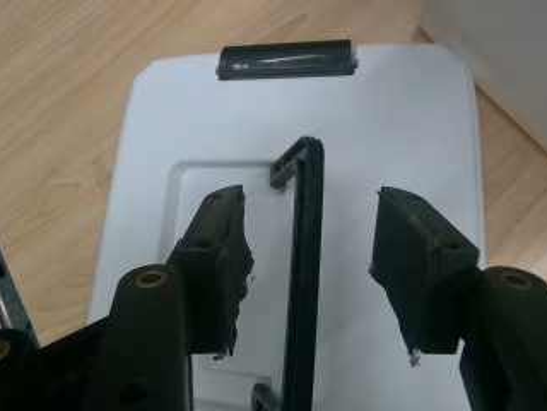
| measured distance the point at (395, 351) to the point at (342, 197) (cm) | 7 |
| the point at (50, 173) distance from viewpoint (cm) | 23 |
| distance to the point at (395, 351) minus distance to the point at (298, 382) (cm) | 4 |
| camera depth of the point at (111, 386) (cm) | 5 |
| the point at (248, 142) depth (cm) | 18 |
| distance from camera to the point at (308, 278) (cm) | 12 |
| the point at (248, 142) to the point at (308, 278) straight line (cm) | 9 |
